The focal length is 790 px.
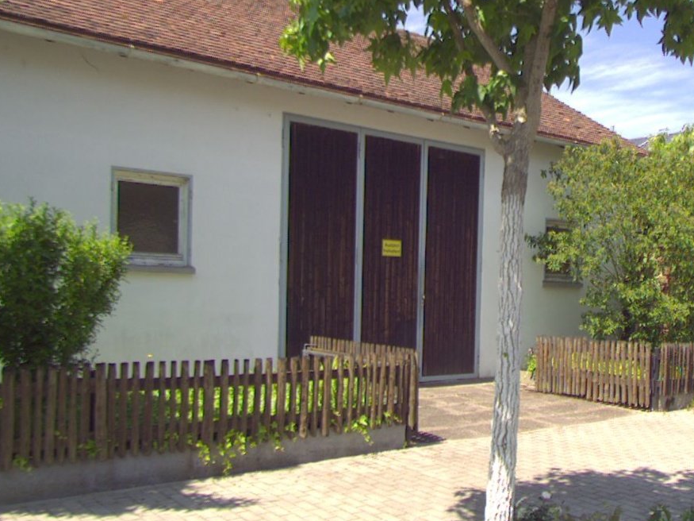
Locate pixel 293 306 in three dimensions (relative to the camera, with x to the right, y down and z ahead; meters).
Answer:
(-0.61, 0.54, 9.52)

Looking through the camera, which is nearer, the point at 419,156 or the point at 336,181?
the point at 336,181

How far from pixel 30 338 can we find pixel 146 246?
3.07m

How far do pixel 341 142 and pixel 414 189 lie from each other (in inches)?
49.3

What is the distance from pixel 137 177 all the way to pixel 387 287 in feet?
10.9

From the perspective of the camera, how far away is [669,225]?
9.98 metres

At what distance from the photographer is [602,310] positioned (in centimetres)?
1079

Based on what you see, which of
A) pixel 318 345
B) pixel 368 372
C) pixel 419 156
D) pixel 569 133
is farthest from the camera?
pixel 569 133

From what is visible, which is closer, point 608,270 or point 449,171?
point 449,171

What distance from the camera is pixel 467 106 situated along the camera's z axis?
3.57 metres

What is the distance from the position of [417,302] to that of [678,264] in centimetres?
348

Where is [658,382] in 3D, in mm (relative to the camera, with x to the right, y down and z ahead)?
(3715, 1395, 8958)

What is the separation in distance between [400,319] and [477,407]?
181cm

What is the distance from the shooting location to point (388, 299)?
33.6 feet

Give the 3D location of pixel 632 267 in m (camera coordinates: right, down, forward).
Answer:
(3.94, 0.08, 10.48)

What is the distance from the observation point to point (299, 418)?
6224 millimetres

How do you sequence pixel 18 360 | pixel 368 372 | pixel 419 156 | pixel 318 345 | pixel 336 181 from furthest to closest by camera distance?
pixel 419 156 > pixel 336 181 > pixel 318 345 > pixel 368 372 > pixel 18 360

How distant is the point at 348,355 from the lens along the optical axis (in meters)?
7.91

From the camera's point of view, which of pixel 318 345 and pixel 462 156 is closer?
pixel 318 345

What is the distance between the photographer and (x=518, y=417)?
8400 mm

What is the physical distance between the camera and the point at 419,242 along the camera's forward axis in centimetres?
1054

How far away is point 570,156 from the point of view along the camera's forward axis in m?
12.2

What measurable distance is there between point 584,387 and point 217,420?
17.9ft
